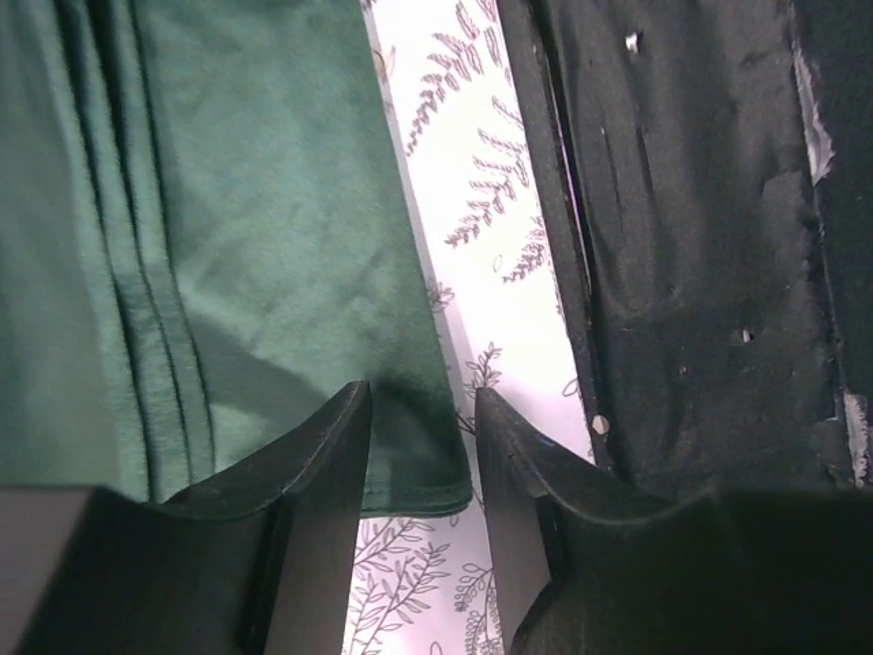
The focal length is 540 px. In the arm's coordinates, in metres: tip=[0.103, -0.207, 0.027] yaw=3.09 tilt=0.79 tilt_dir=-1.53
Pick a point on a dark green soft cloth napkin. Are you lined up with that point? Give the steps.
Dark green soft cloth napkin: at (210, 262)
Where the gripper would land if lowered straight down: (424, 389)
Gap right in the picture ~ -0.066 m
Gap up in the picture ~ 0.038 m
Picture right, in the arm's axes = (cos(yaw), sin(yaw)) = (cos(3.09), sin(3.09)) = (-0.999, 0.052)
Picture up, in the arm's axes = (-sin(yaw), cos(yaw)) = (-0.052, -0.999)
Move = gap right * picture right + gap up * picture up = -0.066 * (-0.999, 0.052) + 0.038 * (-0.052, -0.999) = (0.064, -0.041) m
Goal = tip + move = (0.103, -0.207) + (0.064, -0.041) = (0.167, -0.248) m
Length of the move = sqrt(0.064**2 + (-0.041)**2) = 0.076 m
Lined up (within 0.02 m)? 0.076 >= 0.02, so no
